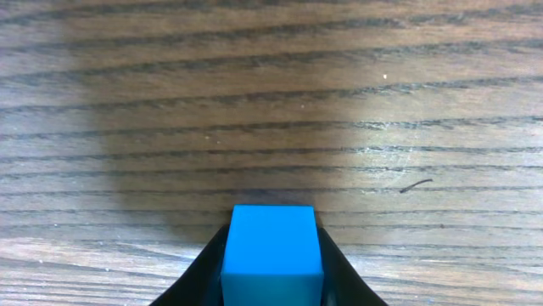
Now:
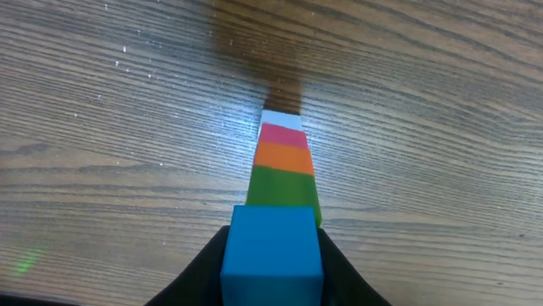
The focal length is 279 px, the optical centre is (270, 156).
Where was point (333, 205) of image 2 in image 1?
out of view
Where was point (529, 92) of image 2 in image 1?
out of view
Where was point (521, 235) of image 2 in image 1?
out of view
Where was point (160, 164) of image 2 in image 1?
out of view
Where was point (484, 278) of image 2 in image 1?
out of view
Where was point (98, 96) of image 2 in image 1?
out of view
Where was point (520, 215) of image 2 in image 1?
out of view
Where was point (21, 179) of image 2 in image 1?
out of view
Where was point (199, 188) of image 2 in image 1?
out of view
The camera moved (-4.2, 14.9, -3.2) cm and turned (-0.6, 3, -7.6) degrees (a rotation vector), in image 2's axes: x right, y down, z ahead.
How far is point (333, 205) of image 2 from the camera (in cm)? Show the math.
Match in image 1: out of view, so can't triangulate
Depth by eye ≈ 21.8 cm
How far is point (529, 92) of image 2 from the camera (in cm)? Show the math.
Match in image 1: out of view, so can't triangulate
Depth by eye ≈ 17.2 cm
